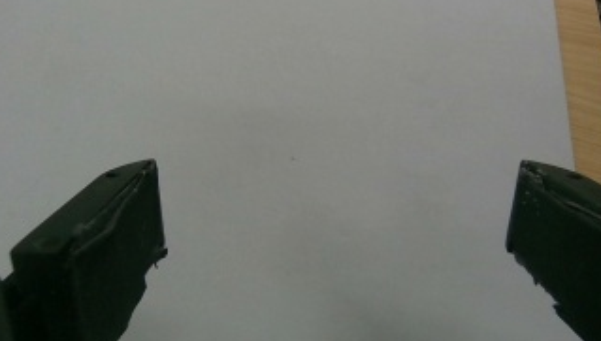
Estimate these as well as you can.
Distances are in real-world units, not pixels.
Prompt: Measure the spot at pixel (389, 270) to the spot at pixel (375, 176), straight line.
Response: ~3.8 cm

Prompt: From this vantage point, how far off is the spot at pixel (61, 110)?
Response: ~17.9 cm

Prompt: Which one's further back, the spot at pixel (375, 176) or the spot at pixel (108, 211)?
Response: The spot at pixel (375, 176)

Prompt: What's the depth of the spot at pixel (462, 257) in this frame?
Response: ~14.9 cm

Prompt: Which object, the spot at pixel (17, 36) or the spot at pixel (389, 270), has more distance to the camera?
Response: The spot at pixel (17, 36)

